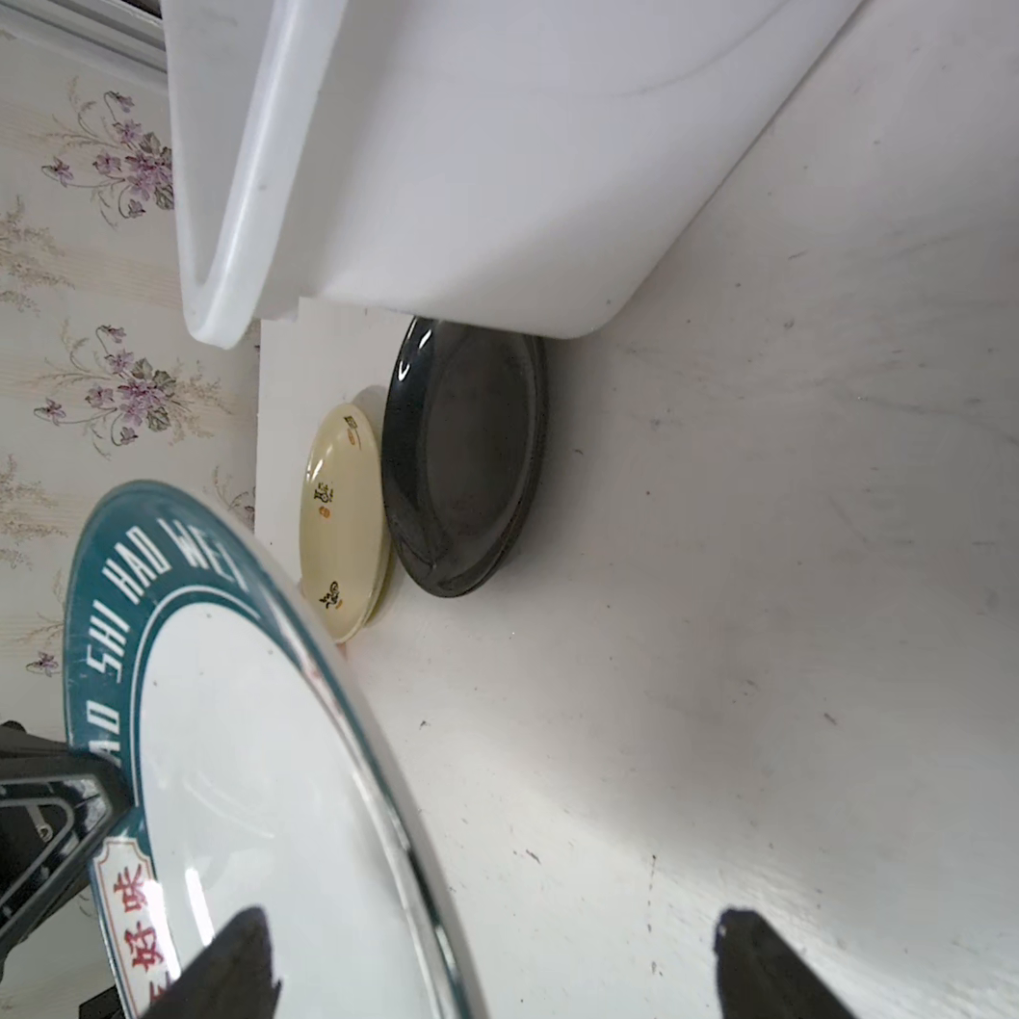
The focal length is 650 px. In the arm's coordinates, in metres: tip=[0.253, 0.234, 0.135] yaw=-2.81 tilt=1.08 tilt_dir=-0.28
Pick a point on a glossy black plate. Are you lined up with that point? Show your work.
Glossy black plate: pixel (467, 461)
Going straight down, the gripper lands at: (897, 801)
Error right in the image ≈ -0.194 m
Error up in the image ≈ 0.118 m
Image right, in the arm's axes = (cos(yaw), sin(yaw)) = (cos(-2.81), sin(-2.81)) = (-0.946, -0.326)
Image up, in the arm's axes = (-sin(yaw), cos(yaw)) = (0.326, -0.946)
Move = error right * image right + error up * image up = -0.194 * (-0.946, -0.326) + 0.118 * (0.326, -0.946) = (0.222, -0.048) m
Target = tip + move = (0.253, 0.234) + (0.222, -0.048) = (0.475, 0.186) m
Length of the move = sqrt(0.222^2 + (-0.048)^2) = 0.227 m
Lined up (within 0.02 m)? 0.227 >= 0.02, so no
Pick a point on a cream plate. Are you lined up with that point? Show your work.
Cream plate: pixel (341, 520)
Going straight down, the gripper lands at: (897, 801)
Error right in the image ≈ -0.371 m
Error up in the image ≈ 0.110 m
Image right, in the arm's axes = (cos(yaw), sin(yaw)) = (cos(-2.81), sin(-2.81)) = (-0.946, -0.326)
Image up, in the arm's axes = (-sin(yaw), cos(yaw)) = (0.326, -0.946)
Move = error right * image right + error up * image up = -0.371 * (-0.946, -0.326) + 0.110 * (0.326, -0.946) = (0.387, 0.017) m
Target = tip + move = (0.253, 0.234) + (0.387, 0.017) = (0.640, 0.251) m
Length of the move = sqrt(0.387^2 + 0.017^2) = 0.387 m
Lined up (within 0.02 m)? 0.387 >= 0.02, so no
